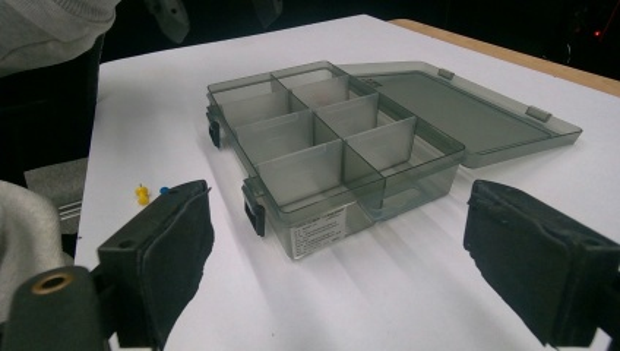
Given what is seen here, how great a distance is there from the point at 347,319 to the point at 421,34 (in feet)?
1.650

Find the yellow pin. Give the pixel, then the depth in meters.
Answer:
[141, 193], 0.237 meters

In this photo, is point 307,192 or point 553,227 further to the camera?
point 307,192

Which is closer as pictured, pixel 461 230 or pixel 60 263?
pixel 461 230

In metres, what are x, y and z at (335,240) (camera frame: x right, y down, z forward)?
(0.017, 0.040, 0.197)

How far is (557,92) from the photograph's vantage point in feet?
1.110

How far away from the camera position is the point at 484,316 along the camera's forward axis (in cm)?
16.1

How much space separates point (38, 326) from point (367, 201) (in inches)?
6.21

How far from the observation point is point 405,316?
16.2 cm

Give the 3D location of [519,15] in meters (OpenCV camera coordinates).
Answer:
(0.953, -0.728, 1.421)

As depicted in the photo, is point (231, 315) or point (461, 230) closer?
point (231, 315)

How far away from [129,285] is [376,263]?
15.0 cm

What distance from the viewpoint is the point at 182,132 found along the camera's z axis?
316mm

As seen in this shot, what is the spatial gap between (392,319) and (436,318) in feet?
0.073

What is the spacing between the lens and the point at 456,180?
0.240 metres

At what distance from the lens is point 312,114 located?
250mm

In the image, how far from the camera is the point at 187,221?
0.079 meters

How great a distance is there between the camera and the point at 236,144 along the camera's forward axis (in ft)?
0.741
